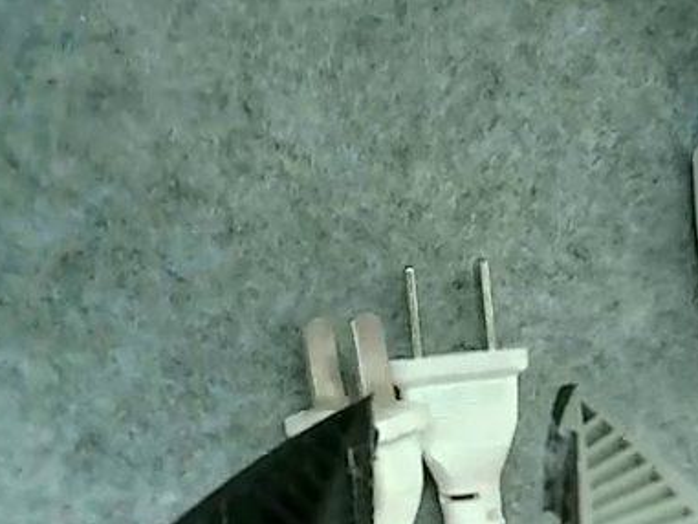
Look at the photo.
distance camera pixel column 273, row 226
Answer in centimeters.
I'd estimate 14.2 centimeters.
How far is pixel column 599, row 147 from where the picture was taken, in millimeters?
That's 148 millimeters.
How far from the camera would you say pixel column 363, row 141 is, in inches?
Around 5.7 inches.
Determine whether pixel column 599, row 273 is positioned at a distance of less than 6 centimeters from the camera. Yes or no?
no
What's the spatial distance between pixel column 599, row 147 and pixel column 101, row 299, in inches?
Roughly 3.5 inches.
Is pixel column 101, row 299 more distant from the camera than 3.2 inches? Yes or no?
yes
